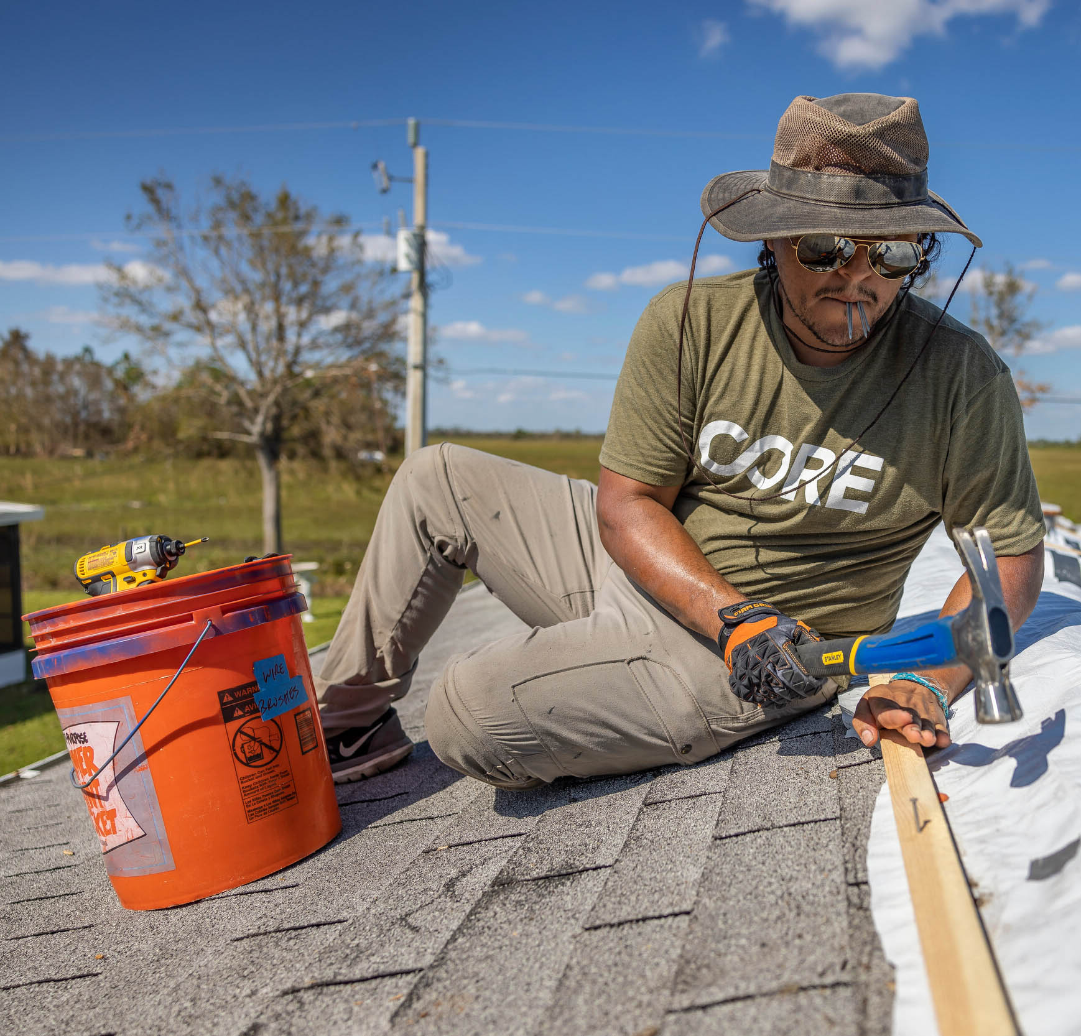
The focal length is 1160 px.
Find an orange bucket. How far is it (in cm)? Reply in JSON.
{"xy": [198, 735], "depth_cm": 134.2}
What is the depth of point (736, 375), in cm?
141.4
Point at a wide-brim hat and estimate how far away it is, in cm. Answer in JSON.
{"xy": [838, 176], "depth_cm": 129.4}
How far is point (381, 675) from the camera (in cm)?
161.7
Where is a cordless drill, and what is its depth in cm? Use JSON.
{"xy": [130, 563], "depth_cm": 143.9}
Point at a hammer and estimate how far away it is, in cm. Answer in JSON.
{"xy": [941, 640], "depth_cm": 111.4}
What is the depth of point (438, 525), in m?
1.57
